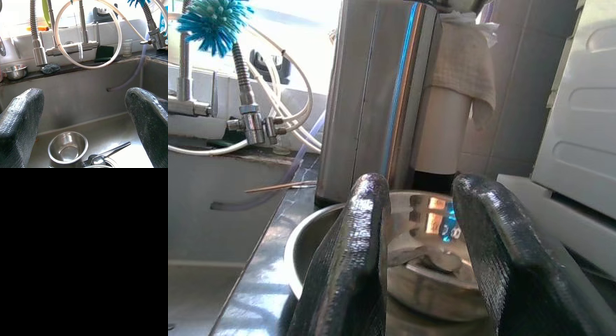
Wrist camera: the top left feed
<question>Distance of the small bowl located at (x=67, y=146) from the lens? In inches, please. Reply in plain English.</question>
<answer>The distance from the camera to the small bowl located at (x=67, y=146) is 17.6 inches.</answer>
<question>At what distance from the camera does pixel (x=110, y=123) appear? In inches, please. Reply in plain English.</question>
<answer>Measured from the camera, pixel (x=110, y=123) is 21.1 inches away.</answer>
<question>Compare the depth of pixel (x=147, y=140) and pixel (x=52, y=153). Which is farther? Reply in plain English.</question>
<answer>Measured from the camera, the farther of pixel (x=147, y=140) and pixel (x=52, y=153) is pixel (x=52, y=153).</answer>
